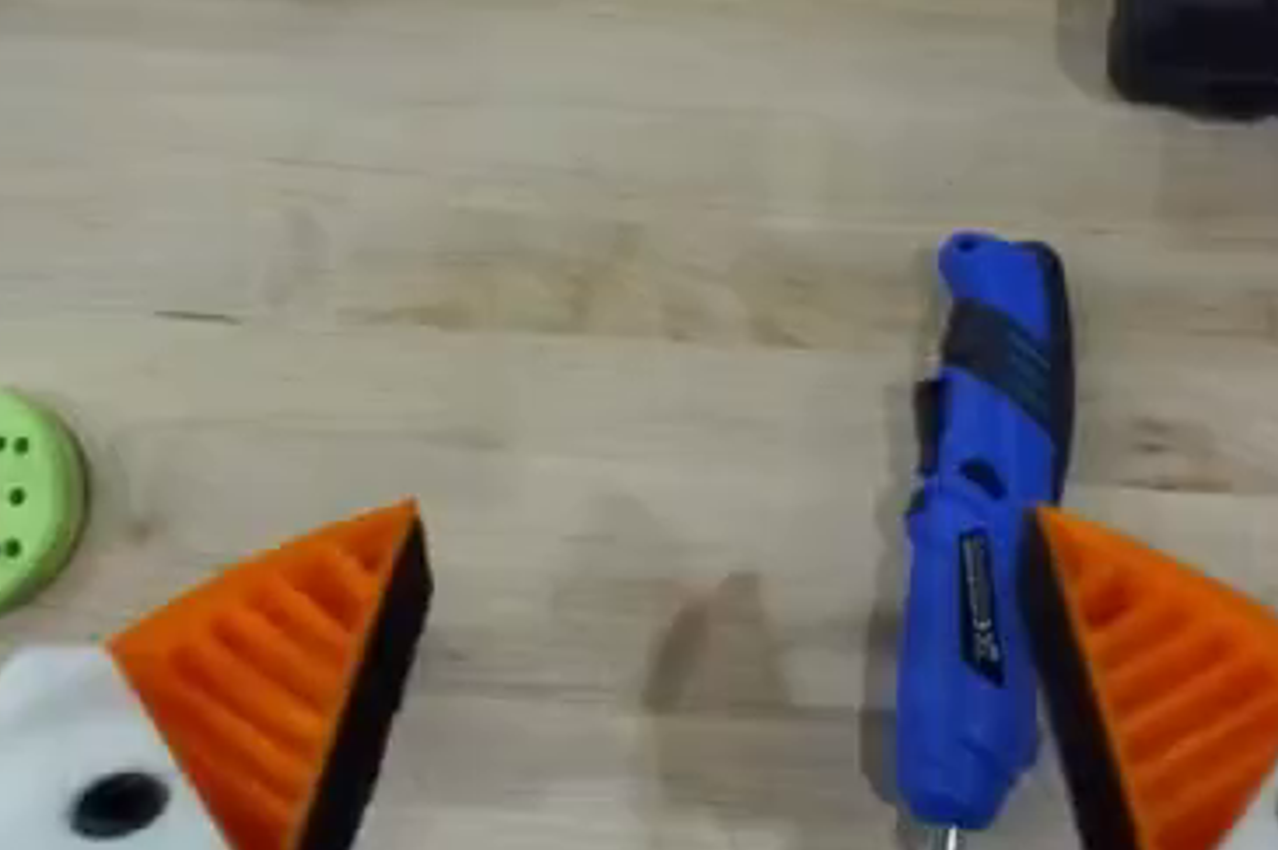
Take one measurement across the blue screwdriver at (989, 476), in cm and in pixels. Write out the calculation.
Real size: about 20.0 cm
Edges: (968, 832), (1004, 242)
Size in pixels = sqrt((1004 - 968)^2 + (832 - 242)^2) = 591 px
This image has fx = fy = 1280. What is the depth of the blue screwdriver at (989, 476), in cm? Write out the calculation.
Distance = focal length * real size / size in pixels = 1280 * 20.0 / 591 = 43.3 cm
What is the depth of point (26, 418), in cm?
47.2
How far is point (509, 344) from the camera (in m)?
0.487
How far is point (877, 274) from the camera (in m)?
0.483
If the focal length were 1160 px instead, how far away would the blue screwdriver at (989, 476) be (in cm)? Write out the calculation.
Distance = focal length * real size / size in pixels = 1160 * 20.0 / 591 = 39.3 cm
